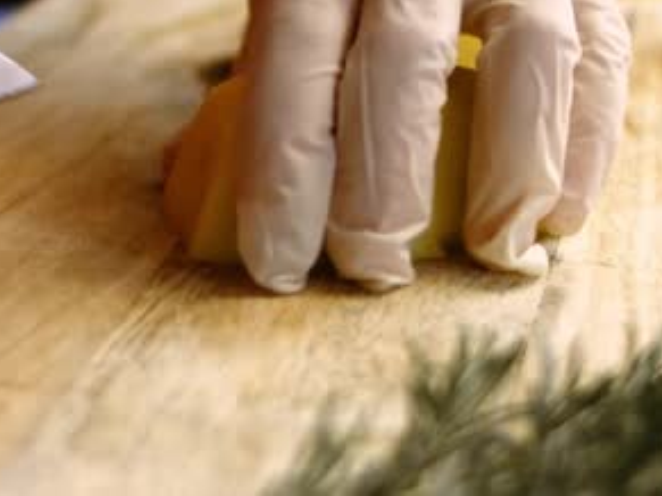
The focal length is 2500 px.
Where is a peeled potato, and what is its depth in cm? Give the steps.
Pixel: (217, 169)
Opposite edges: (164, 187), (467, 149)
Size in the image = sqrt((467 - 164)^2 + (187 - 149)^2) = 305 px
True size: about 7.0 cm
Distance from the camera = focal length * true size / size in the image = 2500 * 7.0 / 305 = 57.4 cm
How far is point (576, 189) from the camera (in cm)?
57.6
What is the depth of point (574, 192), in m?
0.576
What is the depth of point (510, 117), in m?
0.558
